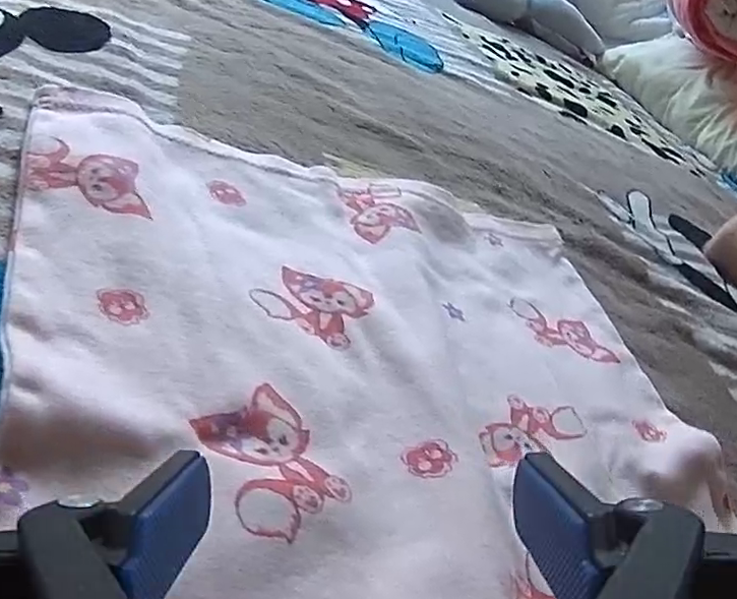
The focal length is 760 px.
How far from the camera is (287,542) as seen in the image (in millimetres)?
176

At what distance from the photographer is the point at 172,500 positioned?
11.7cm

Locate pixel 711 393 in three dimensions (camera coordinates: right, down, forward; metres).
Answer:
(0.178, 0.049, 0.365)

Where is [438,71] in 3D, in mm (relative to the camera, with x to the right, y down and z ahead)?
(60, -193, 623)

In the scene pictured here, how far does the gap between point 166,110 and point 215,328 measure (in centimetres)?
16.2

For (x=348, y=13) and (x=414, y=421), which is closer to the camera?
(x=414, y=421)

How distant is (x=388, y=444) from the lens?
0.223 metres

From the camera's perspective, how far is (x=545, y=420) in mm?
271

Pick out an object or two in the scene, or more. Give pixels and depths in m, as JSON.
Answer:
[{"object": "bed", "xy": [258, 115], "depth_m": 0.384}, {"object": "pink fox-print garment", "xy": [319, 331], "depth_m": 0.254}]

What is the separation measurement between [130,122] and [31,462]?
19.1 cm

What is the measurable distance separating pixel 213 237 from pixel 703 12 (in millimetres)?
840

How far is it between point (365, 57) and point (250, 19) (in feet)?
0.305

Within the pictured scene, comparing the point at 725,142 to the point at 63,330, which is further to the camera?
the point at 725,142

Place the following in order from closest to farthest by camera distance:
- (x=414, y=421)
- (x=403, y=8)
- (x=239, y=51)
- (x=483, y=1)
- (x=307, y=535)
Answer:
(x=307, y=535)
(x=414, y=421)
(x=239, y=51)
(x=403, y=8)
(x=483, y=1)

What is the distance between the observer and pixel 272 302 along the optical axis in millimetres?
254

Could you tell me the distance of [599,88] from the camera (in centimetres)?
95.1

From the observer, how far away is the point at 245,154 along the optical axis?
33.5 centimetres

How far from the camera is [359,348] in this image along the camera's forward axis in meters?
0.255
